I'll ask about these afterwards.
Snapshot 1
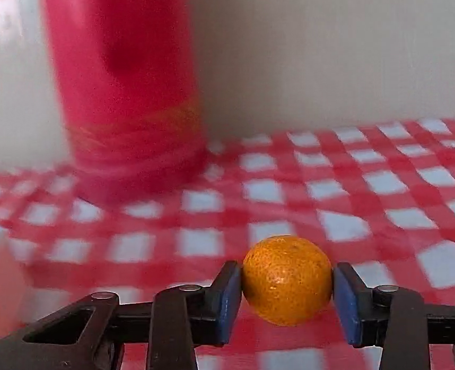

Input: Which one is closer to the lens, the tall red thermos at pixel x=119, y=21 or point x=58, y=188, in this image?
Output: When the tall red thermos at pixel x=119, y=21 and point x=58, y=188 are compared by distance to the camera, the closer is the tall red thermos at pixel x=119, y=21.
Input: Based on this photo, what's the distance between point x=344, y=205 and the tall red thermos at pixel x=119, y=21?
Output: Point x=344, y=205 and the tall red thermos at pixel x=119, y=21 are 9.3 inches apart.
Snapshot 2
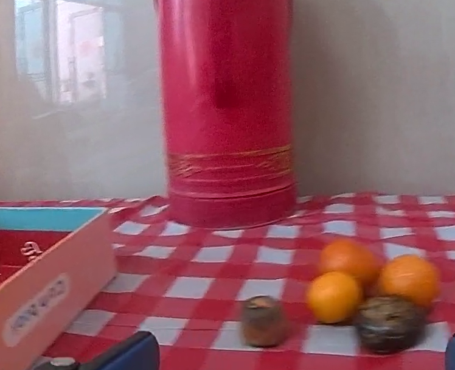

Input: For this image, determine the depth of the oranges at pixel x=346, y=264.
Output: The camera sees the oranges at pixel x=346, y=264 at a depth of 11.2 inches.
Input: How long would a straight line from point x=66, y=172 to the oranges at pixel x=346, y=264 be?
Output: distance from point x=66, y=172 to the oranges at pixel x=346, y=264 is roughly 20.3 inches
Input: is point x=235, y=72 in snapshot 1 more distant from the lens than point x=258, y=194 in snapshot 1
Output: Yep.
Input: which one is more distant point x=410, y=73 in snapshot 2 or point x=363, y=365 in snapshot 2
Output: Ranking point x=410, y=73 in snapshot 2 and point x=363, y=365 in snapshot 2 by depth, the farther comes out as point x=410, y=73 in snapshot 2.
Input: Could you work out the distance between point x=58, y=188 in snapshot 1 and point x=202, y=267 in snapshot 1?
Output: As the crow flies, point x=58, y=188 in snapshot 1 to point x=202, y=267 in snapshot 1 is 8.8 inches.
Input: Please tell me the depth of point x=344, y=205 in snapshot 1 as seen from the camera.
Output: The range from the camera to point x=344, y=205 in snapshot 1 is 12.4 inches.
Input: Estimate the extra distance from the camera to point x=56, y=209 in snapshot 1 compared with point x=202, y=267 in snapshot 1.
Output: Along the optical axis, point x=56, y=209 in snapshot 1 is offset behind point x=202, y=267 in snapshot 1 by 3.8 inches.
